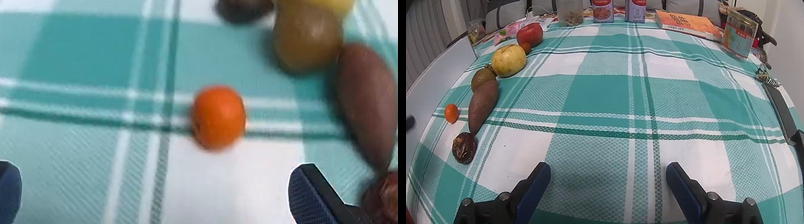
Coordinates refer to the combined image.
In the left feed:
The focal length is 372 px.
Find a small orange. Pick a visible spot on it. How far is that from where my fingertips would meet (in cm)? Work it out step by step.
Where the fingertips would meet: pixel (151, 161), depth ≈ 13.1 cm
Small orange: pixel (218, 117), depth ≈ 18.1 cm
Forward = object depth - fingertip depth = 18.1 - 13.1 = 5.0 cm
Right of the fingertips ≈ 3.3 cm
Down from the fingertips ≈ -0.9 cm
Straight-line distance = √(forward² + right² + down²) = √(5.0² + 3.3² + (-0.9)²) = 6.1 cm
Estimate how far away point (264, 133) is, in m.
0.20
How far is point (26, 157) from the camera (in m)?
0.19
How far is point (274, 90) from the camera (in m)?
0.22
